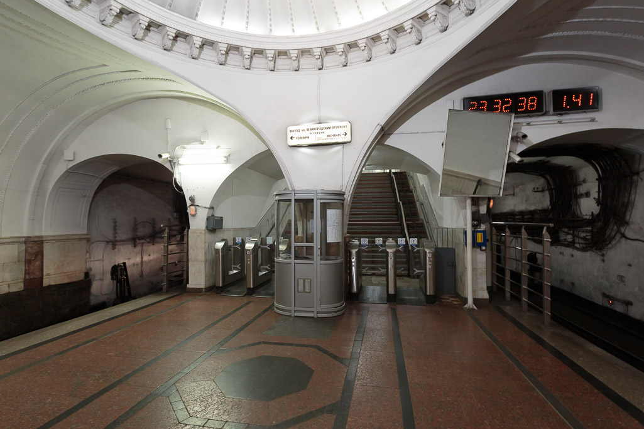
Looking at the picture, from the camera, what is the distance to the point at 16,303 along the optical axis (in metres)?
6.78

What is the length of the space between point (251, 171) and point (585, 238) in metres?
10.4

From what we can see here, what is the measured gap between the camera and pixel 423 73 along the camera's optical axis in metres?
5.42

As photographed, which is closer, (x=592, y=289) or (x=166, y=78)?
(x=166, y=78)

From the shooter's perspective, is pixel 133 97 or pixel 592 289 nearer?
pixel 133 97

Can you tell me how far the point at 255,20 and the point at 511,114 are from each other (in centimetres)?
511

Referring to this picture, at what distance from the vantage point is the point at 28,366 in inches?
143

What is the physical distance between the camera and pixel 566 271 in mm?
10236

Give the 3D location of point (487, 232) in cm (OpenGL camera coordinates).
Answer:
(355, -39, -658)

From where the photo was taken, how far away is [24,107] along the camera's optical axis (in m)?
5.92

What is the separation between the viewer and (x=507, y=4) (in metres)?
4.28

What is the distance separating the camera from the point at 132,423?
2549 millimetres

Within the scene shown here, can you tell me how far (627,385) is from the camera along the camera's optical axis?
3196 mm

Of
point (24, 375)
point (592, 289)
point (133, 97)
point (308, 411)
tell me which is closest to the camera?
point (308, 411)

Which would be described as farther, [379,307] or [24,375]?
[379,307]

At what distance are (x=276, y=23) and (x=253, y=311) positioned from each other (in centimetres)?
584

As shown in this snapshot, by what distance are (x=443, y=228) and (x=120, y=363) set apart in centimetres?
743

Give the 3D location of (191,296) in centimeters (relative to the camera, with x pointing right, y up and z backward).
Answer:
(-312, -197, -712)

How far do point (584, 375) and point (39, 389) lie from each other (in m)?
5.98

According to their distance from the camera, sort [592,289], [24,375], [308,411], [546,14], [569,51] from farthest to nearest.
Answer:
[592,289] > [569,51] > [546,14] > [24,375] > [308,411]

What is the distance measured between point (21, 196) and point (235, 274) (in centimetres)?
531

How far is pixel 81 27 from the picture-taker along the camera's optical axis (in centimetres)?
465

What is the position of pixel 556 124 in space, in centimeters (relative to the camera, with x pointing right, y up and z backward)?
(454, 173, -599)
